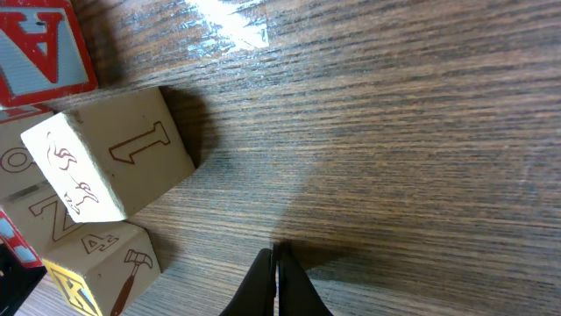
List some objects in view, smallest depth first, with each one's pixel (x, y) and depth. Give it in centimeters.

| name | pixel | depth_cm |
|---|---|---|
| wooden alphabet block | [109, 160] | 7.1 |
| wooden alphabet block | [44, 55] | 8.4 |
| wooden alphabet block | [102, 269] | 11.0 |

